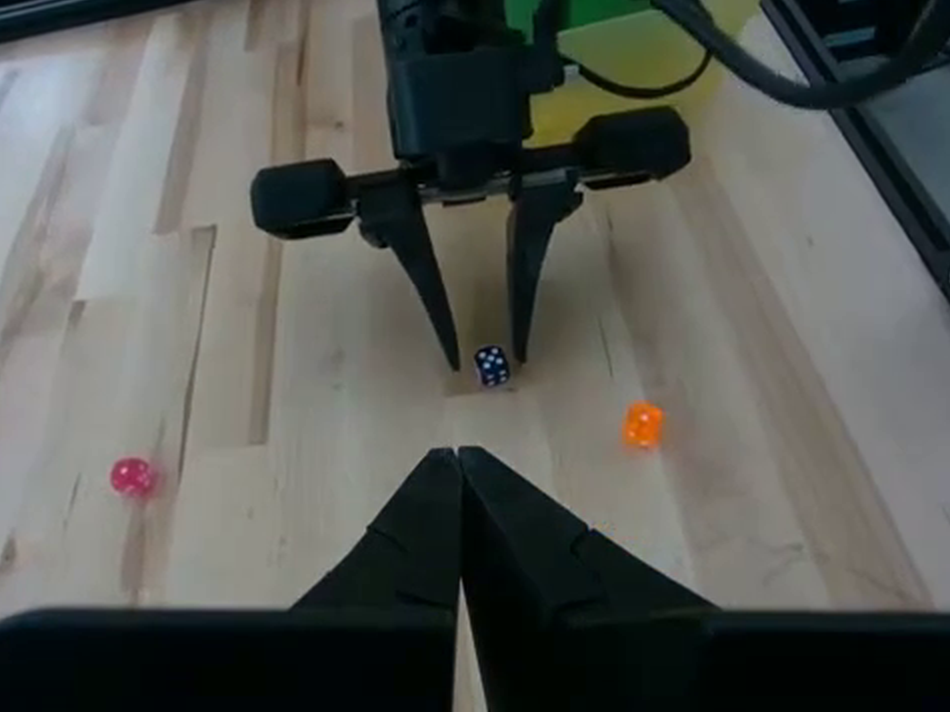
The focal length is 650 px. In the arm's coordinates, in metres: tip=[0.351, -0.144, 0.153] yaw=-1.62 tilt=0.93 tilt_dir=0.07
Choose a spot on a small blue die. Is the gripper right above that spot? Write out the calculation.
Small blue die: at (489, 359)
Spot straight below the gripper: (498, 641)
Error right in the image ≈ 0.006 m
Error up in the image ≈ 0.120 m
Image right, in the arm's axes = (cos(yaw), sin(yaw)) = (cos(-1.62), sin(-1.62)) = (-0.049, -0.999)
Image up, in the arm's axes = (-sin(yaw), cos(yaw)) = (0.999, -0.049)
Move = error right × image right + error up × image up = 0.006 × (-0.049, -0.999) + 0.120 × (0.999, -0.049) = (0.120, -0.012) m
Target = tip + move = (0.351, -0.144) + (0.120, -0.012) = (0.471, -0.156) m
Distance to move = √(0.120² + (-0.012)²) = 0.121 m
Lined up (within 0.02 m)? 0.121 ≥ 0.02, so no
